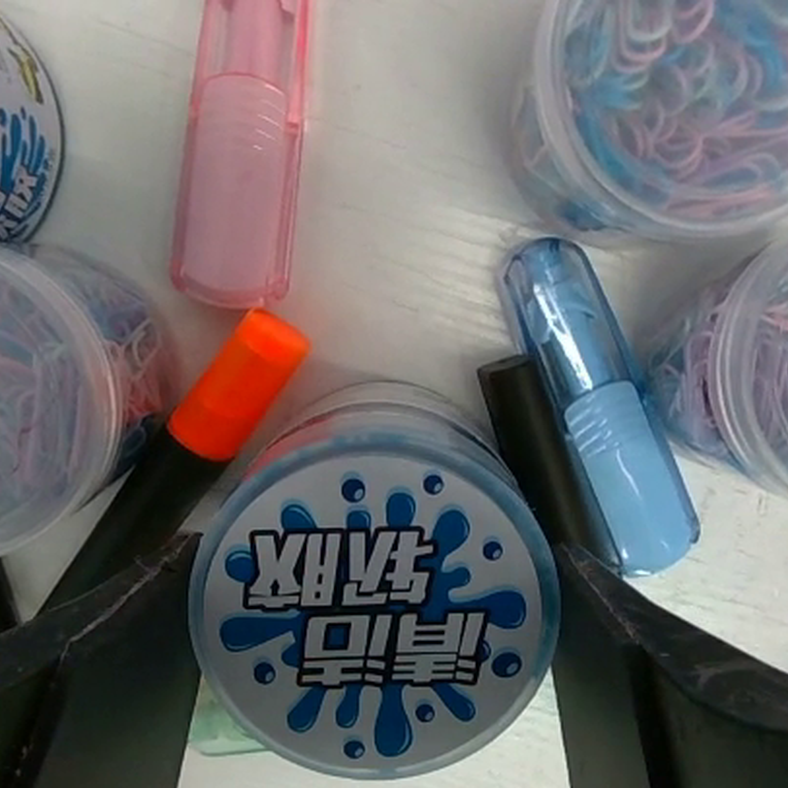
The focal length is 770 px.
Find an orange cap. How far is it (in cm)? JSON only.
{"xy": [262, 354], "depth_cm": 16.6}
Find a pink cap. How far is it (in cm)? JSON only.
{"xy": [247, 107], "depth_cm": 16.4}
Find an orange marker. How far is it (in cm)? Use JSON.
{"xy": [212, 426], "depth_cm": 16.8}
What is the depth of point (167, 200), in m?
0.18
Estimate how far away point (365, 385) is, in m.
0.18
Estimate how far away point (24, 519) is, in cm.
14.6
